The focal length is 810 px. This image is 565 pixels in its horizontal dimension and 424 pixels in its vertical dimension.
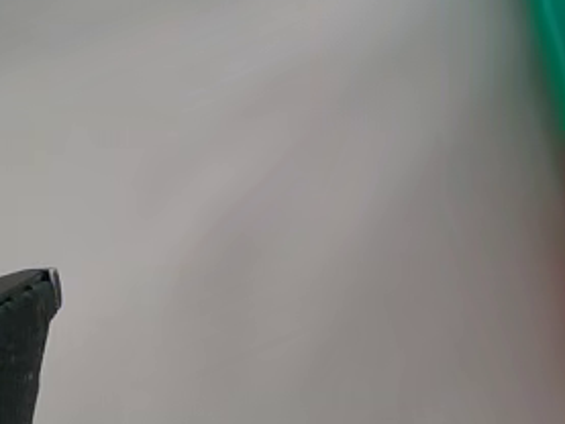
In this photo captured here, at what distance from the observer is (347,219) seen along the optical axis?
8.74 inches

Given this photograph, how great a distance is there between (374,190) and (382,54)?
0.169 feet

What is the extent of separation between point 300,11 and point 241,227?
0.271ft

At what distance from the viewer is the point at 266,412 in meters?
0.191

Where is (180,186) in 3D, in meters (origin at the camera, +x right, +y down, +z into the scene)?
(-0.028, -0.007, 0.220)

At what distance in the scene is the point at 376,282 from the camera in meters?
0.213

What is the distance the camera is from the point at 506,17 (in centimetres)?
27.1

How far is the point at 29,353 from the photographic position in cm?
9.3

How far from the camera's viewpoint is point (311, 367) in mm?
199

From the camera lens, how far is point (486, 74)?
0.840ft

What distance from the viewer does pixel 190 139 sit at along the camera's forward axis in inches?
8.98

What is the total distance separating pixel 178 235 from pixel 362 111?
6.9cm

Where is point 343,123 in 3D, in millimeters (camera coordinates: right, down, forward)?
(18, -26, 238)

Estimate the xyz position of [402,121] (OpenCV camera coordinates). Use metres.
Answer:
(0.036, -0.027, 0.242)

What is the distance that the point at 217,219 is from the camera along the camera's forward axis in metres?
0.217
